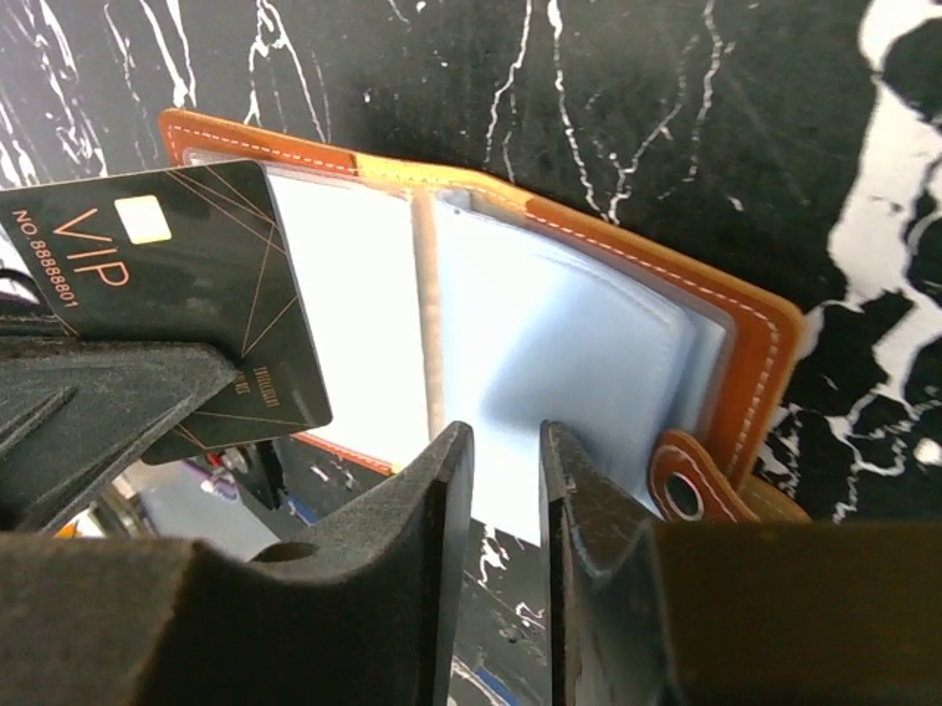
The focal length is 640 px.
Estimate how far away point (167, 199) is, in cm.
14.1
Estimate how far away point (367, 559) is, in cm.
7.0
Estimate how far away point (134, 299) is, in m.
0.15
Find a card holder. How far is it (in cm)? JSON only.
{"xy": [735, 316], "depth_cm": 10.8}
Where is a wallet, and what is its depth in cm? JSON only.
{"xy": [505, 316], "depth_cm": 13.9}
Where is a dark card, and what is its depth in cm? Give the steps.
Position in the image: (155, 246)
Opposite edges: (74, 332), (292, 274)
Size in pixels = √((292 − 74)² + (332 − 274)²) = 226 px
Physical size ≈ 5.3 cm
Depth = focal length × physical size / size in pixels = 640 × 5.3 / 226 = 15.0 cm
